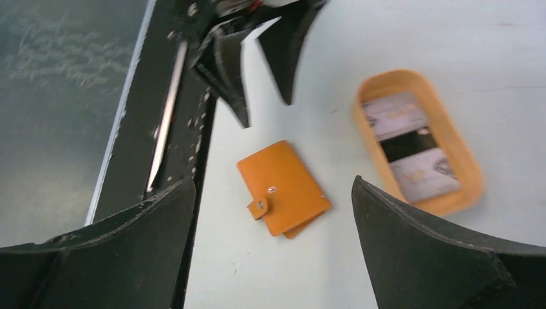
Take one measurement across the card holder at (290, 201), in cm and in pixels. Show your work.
True span ≈ 8.8 cm
Edges: (249, 211), (307, 170)
Apparent span = √((307 - 249)² + (211 - 170)²) = 71 px
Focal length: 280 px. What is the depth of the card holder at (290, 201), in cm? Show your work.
Depth = focal length · true span / apparent span = 280 · 8.8 / 71 = 34.7 cm
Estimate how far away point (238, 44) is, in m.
0.20
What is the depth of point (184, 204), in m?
0.13
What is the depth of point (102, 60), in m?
0.42
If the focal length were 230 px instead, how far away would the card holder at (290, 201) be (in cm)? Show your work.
Depth = focal length · true span / apparent span = 230 · 8.8 / 71 = 28.5 cm
